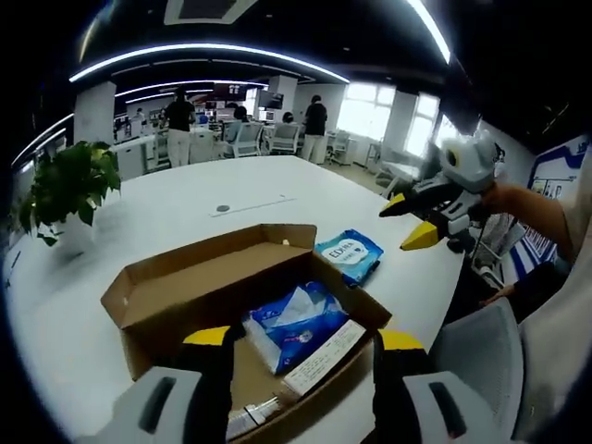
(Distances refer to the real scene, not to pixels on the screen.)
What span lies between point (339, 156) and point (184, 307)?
15.556 feet

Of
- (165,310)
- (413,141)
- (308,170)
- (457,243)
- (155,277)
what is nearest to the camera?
(165,310)

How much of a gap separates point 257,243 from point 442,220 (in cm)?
33.6

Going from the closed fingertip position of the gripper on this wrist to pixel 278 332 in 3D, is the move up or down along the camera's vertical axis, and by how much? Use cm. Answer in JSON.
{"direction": "down", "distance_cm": 5.8}

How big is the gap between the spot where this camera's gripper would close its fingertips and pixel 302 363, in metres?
0.09

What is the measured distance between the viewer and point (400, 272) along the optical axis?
431mm

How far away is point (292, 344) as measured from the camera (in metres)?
0.21

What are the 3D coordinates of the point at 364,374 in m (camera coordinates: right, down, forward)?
(0.086, 0.192, 0.226)

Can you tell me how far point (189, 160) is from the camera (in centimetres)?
225.5

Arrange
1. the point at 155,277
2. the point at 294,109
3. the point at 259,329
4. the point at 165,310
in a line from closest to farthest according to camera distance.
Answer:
1. the point at 165,310
2. the point at 259,329
3. the point at 155,277
4. the point at 294,109

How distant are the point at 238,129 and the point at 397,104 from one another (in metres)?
3.68

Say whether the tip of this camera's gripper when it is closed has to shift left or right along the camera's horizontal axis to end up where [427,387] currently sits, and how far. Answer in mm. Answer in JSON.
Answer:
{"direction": "right", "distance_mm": 49}

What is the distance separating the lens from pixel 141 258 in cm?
31.1

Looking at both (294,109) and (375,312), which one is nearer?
(375,312)

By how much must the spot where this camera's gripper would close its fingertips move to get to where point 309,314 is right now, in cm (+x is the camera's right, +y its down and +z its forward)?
(0.8, 4.2, 10.8)

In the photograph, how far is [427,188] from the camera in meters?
0.24

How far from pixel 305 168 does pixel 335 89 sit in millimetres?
5061

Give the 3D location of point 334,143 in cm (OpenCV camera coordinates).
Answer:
(67.1, -225.4, 407.1)

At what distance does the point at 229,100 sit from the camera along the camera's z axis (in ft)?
7.48

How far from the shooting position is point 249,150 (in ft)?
8.05

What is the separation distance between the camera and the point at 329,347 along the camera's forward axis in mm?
197

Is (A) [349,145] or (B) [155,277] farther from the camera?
(A) [349,145]

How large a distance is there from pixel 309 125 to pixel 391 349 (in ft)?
11.61

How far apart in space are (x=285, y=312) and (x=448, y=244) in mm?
694

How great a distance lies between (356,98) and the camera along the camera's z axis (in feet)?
12.95

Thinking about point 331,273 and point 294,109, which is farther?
point 294,109

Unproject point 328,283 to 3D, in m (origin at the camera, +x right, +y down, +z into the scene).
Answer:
(0.035, 0.062, 0.283)
